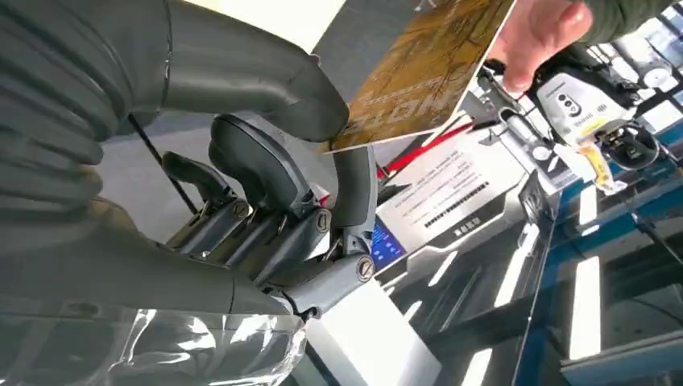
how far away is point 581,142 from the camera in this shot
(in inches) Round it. 68 inches.
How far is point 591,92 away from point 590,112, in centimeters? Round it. 9 centimeters.
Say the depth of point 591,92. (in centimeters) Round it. 160 centimeters.
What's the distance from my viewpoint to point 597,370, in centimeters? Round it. 211 centimeters.
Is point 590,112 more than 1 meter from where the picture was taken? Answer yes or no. Yes.
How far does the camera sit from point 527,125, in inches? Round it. 77 inches.
